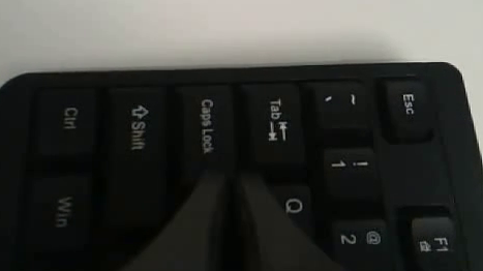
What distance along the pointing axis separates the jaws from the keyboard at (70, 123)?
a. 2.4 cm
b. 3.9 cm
a
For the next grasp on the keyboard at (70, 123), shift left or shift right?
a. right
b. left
b
